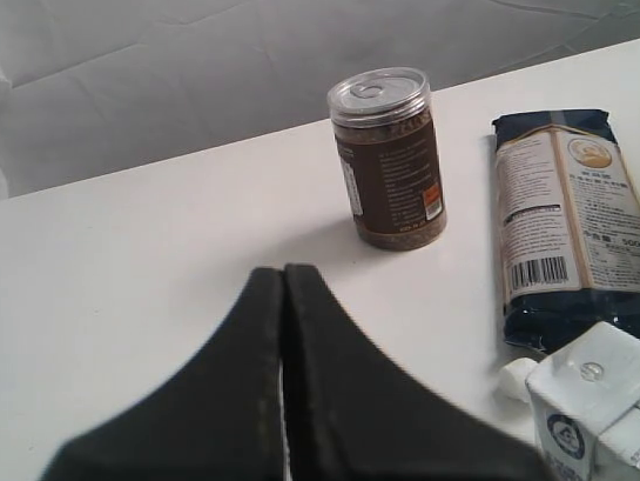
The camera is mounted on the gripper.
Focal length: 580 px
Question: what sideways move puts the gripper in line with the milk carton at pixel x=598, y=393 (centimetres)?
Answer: 11.2 cm to the right

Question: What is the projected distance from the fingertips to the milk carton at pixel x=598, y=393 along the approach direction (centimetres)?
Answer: Approximately 6.7 cm

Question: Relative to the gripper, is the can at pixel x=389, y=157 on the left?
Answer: No

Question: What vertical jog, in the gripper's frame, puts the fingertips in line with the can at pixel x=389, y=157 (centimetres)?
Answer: 4.9 cm down

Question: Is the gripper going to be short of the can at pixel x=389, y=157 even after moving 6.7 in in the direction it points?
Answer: Yes

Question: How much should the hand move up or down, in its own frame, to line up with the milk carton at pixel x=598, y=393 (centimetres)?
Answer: 7.3 cm down

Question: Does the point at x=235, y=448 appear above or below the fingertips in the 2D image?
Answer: Below

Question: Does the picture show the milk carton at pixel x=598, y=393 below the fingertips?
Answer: Yes

